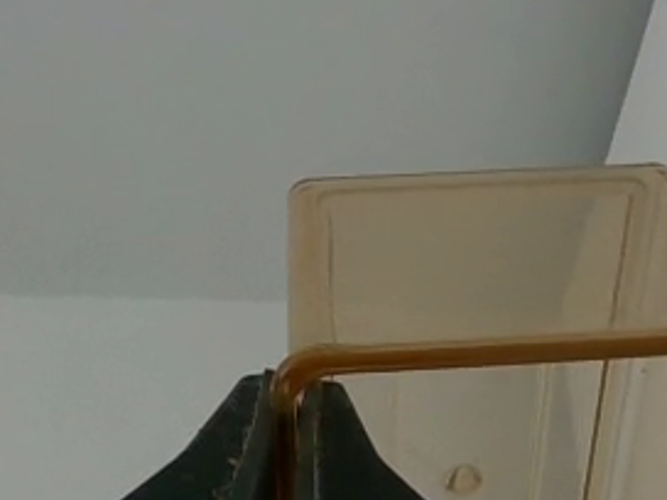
Seen from the camera, pixel (123,322) lies at a depth of 0.936 m.
Of pixel (251,47) and pixel (270,439), the more distant from the viewpoint is pixel (251,47).
From the lens, pixel (364,155) is about 0.808 m away.
Between pixel (270,439) and pixel (251,47), the distance is 0.634 m.
